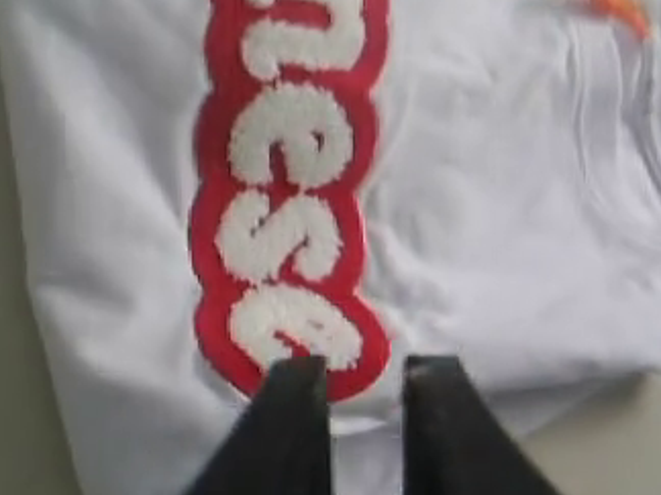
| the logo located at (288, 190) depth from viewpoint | 35.5 centimetres. |
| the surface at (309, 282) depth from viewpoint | 36.0 centimetres. |
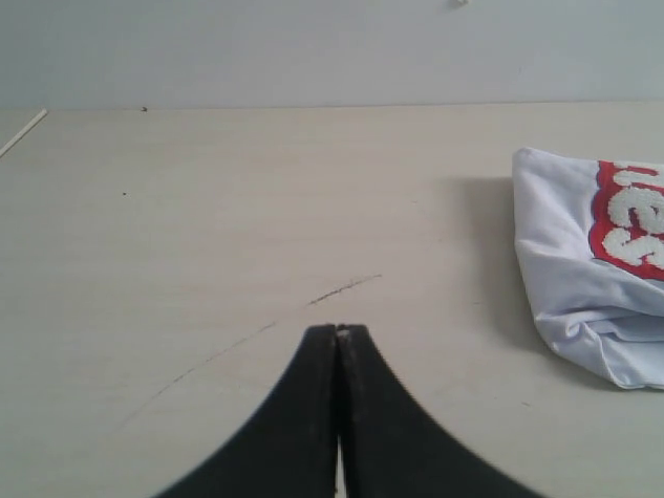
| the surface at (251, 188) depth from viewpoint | 51.1 centimetres. |
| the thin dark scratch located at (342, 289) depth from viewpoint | 39.1 centimetres. |
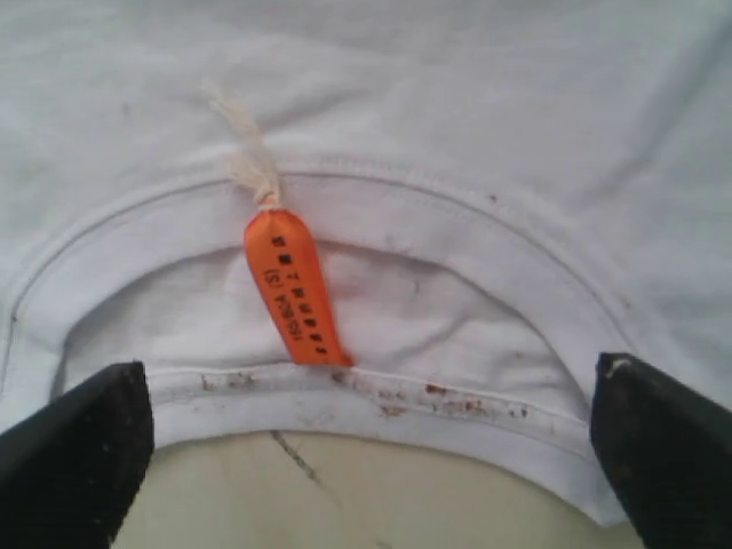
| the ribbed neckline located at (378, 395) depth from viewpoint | 16.1 centimetres. |
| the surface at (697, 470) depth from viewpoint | 8.6 centimetres. |
